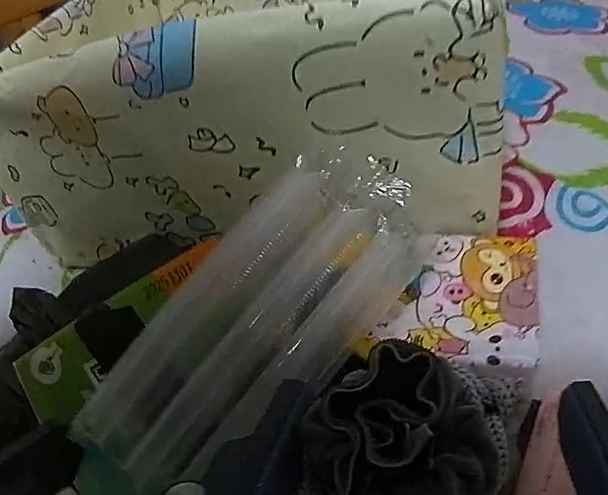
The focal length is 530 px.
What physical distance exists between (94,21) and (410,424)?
0.807 ft

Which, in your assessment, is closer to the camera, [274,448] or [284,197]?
[274,448]

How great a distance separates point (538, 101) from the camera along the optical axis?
0.823ft

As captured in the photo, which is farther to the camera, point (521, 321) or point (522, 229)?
point (522, 229)

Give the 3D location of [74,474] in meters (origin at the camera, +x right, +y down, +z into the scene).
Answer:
(-0.065, 0.059, 0.123)

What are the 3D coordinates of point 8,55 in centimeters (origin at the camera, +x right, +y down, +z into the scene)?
(-13.1, -7.9, 18.9)

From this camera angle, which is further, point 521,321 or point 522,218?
point 522,218

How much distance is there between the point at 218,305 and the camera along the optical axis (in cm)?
12.7

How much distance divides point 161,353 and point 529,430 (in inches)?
4.00

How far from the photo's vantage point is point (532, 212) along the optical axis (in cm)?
19.4

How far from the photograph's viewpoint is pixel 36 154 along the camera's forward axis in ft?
0.599

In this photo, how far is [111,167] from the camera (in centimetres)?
18.0

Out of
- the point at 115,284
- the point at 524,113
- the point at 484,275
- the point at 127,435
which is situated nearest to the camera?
the point at 127,435

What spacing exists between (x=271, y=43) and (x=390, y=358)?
88mm

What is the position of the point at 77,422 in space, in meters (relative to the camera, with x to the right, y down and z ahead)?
(-0.061, 0.044, 0.123)

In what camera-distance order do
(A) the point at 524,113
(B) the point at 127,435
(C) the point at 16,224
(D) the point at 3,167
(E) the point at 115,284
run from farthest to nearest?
(C) the point at 16,224 > (A) the point at 524,113 > (D) the point at 3,167 > (E) the point at 115,284 > (B) the point at 127,435

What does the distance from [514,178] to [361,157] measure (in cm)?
9.1

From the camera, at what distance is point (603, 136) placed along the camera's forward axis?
0.720 ft

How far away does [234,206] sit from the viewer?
0.184 metres

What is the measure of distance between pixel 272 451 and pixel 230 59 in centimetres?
10.2

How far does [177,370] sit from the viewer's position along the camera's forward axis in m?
0.123

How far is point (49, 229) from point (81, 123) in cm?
7.1

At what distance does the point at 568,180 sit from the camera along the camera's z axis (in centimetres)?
20.3
